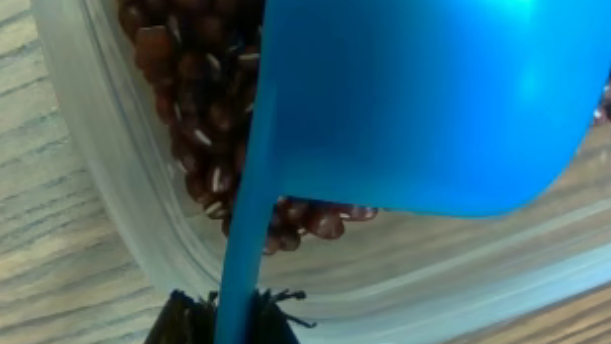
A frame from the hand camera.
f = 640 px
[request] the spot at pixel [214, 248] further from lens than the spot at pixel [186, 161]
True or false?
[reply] true
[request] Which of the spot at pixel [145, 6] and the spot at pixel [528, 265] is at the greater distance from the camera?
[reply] the spot at pixel [528, 265]
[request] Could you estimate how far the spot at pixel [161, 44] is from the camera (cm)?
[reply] about 12.6 centimetres
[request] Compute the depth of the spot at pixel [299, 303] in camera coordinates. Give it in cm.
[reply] about 19.7 centimetres
